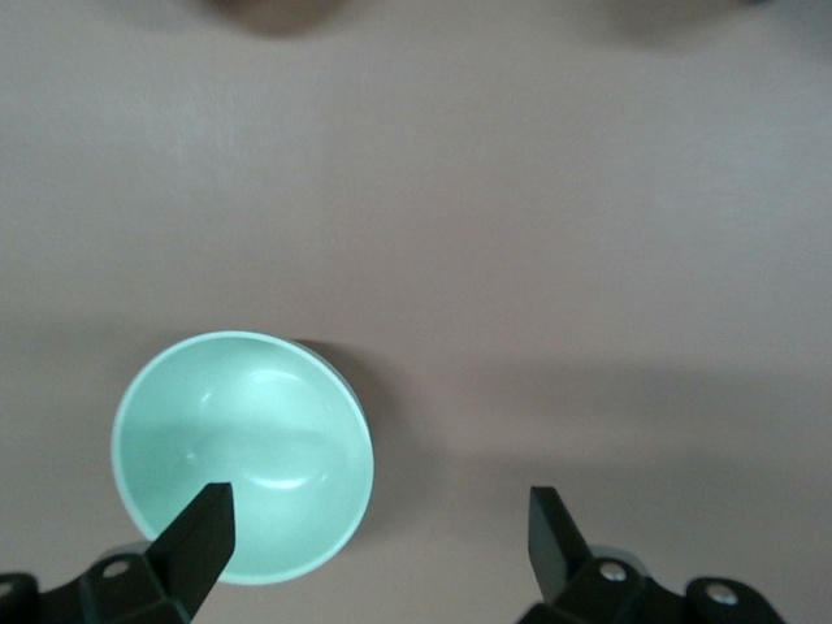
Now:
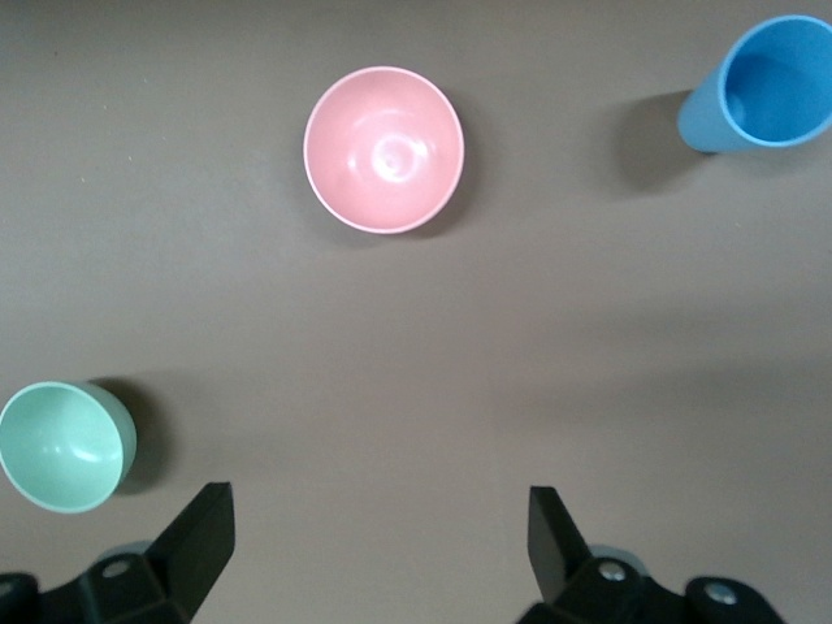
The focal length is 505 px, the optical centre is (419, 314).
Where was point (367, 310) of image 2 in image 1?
[146, 139]
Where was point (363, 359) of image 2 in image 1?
[125, 222]
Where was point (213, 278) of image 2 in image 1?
out of view
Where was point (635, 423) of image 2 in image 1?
[538, 418]
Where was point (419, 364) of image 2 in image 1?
[215, 250]
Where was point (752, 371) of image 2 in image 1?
[731, 372]
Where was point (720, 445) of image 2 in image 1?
[658, 479]
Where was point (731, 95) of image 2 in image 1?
out of view
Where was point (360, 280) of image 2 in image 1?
[144, 84]
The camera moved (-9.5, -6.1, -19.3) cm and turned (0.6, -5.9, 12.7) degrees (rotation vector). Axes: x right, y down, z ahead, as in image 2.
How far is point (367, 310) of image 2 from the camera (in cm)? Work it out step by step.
Match in image 1: (146, 139)
Lens distortion: small
With the camera's turn undone = (146, 139) rotated by (-0.6, 5.9, -12.7) degrees = (181, 209)
Shift in x = 181 - 367 = -186 px
Pixels from centre = 181 - 419 = -238 px
Depth = (focal length * move right - pixels from centre * move ahead) / shift = (505 * (-9.5) - (-238) * (-19.3)) / (-186) = (-4797.5 - 4593.4) / (-186) = -9390.9 / (-186) = 50.5 cm
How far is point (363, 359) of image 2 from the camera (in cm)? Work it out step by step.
Match in image 1: (125, 222)
Lens distortion: small
With the camera's turn undone = (125, 222) rotated by (-0.6, 5.9, -12.7) degrees = (179, 290)
Shift in x = 179 - 363 = -184 px
Pixels from centre = 179 - 419 = -240 px
Depth = (focal length * move right - pixels from centre * move ahead) / shift = (505 * (-9.5) - (-240) * (-19.3)) / (-184) = (-4797.5 - 4632) / (-184) = -9429.5 / (-184) = 51.2 cm
